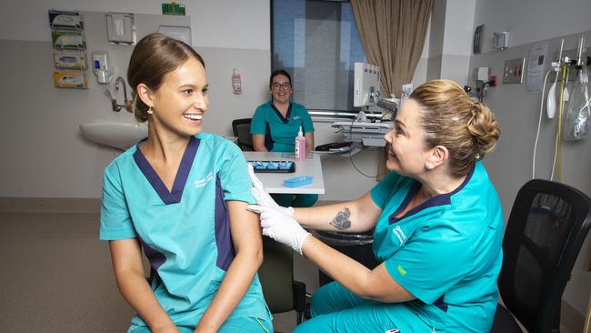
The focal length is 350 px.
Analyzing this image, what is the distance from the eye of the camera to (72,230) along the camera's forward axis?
308 cm

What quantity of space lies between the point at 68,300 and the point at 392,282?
79.8 inches

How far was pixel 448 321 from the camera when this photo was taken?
949 mm

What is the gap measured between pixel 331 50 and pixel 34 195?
3.32 metres

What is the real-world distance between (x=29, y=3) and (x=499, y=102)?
4030mm

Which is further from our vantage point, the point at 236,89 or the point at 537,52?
the point at 236,89

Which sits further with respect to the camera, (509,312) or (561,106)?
(561,106)

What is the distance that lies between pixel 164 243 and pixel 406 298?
2.20ft

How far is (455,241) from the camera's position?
2.77 feet

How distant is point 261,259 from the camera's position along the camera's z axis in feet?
3.53

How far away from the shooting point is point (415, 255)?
868mm

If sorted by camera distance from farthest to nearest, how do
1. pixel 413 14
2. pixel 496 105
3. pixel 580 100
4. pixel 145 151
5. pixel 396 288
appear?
pixel 413 14 → pixel 496 105 → pixel 580 100 → pixel 145 151 → pixel 396 288

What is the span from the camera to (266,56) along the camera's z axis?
11.3 ft

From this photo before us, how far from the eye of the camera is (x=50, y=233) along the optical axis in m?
3.02

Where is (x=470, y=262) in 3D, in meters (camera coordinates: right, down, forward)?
(0.43, 0.24, 0.87)

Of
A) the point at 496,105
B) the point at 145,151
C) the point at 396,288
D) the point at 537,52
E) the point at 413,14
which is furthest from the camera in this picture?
the point at 413,14

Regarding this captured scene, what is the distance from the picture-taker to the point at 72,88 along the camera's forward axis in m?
3.30

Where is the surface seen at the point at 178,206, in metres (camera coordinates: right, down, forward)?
(-0.33, 0.11, 1.00)

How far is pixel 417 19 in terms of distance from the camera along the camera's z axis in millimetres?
3434

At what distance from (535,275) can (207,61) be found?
312 centimetres

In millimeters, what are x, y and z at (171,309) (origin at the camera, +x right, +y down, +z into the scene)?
(-357, 412, 1016)

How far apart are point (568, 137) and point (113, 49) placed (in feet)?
11.7
